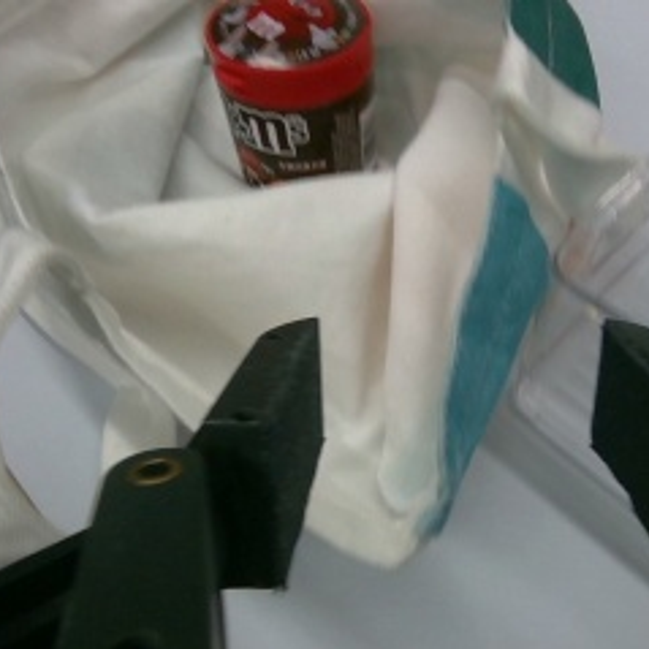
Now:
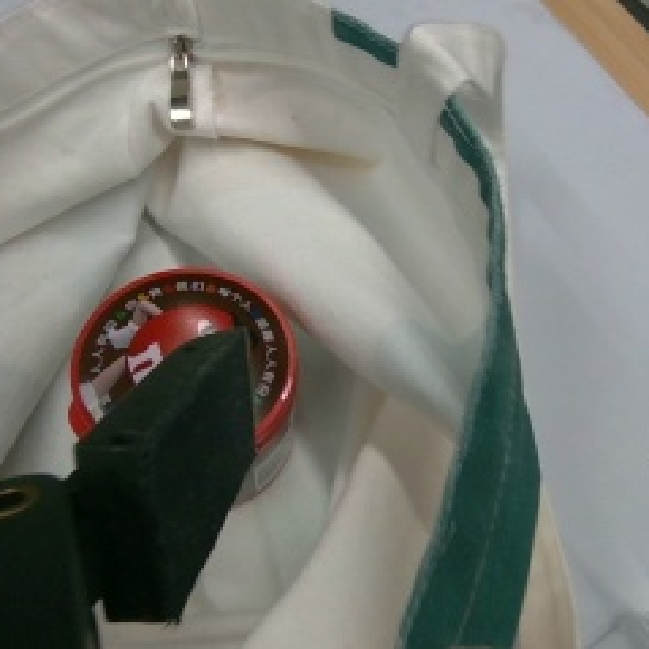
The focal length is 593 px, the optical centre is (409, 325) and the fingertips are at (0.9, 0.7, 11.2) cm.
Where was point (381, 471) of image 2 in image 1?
[460, 90]
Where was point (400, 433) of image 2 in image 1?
[470, 59]
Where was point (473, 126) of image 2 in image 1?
out of view
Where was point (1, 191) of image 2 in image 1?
[99, 11]
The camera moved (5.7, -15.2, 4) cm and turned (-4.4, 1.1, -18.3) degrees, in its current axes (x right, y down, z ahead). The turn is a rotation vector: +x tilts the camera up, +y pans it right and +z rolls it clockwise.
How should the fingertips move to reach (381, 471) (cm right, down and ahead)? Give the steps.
Same point in image 1: (460, 90)
Lens distortion: small
Corrected for the turn = (460, 90) rotated by (4.4, -1.1, 18.3) degrees = (531, 64)
Disparity in y = 64 - 471 = -407 px
Pixels from centre = 64 - 325 = -261 px
Depth = (focal length * move down - pixels from centre * move ahead) / disparity = (593 * (-15.2) - (-261) * 4) / (-407) = (-9013.6 - (-1044)) / (-407) = -7969.6 / (-407) = 19.6 cm
Right of the camera = (x - centre x) * depth / focal length = (381 - 409) * 19.6 / 593 = -0.9 cm
Down from the camera = (y - centre y) * depth / focal length = (471 - 325) * 19.6 / 593 = 4.8 cm
From the fingertips = (right, down, depth) - fingertips = (-0.9, 4.8, 19.6) - (0.9, 0.7, 11.2) = (-1.8, 4.1, 8.4) cm
Between the fingers? no
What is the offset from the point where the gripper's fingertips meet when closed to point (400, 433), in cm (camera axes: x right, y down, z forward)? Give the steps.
Same point in image 1: (470, 59)
Lens distortion: small
Corrected for the turn = (470, 59) rotated by (4.4, -1.1, 18.3) degrees = (551, 36)
Disparity in y = 36 - 433 = -397 px
Pixels from centre = 36 - 325 = -289 px
Depth = (focal length * move down - pixels from centre * move ahead) / disparity = (593 * (-15.2) - (-289) * 4) / (-397) = (-9013.6 - (-1156)) / (-397) = -7857.6 / (-397) = 19.8 cm
Right of the camera = (x - centre x) * depth / focal length = (400 - 409) * 19.8 / 593 = -0.3 cm
Down from the camera = (y - centre y) * depth / focal length = (433 - 325) * 19.8 / 593 = 3.6 cm
From the fingertips = (right, down, depth) - fingertips = (-0.3, 3.6, 19.8) - (0.9, 0.7, 11.2) = (-1.2, 2.9, 8.6) cm
Between the fingers? no
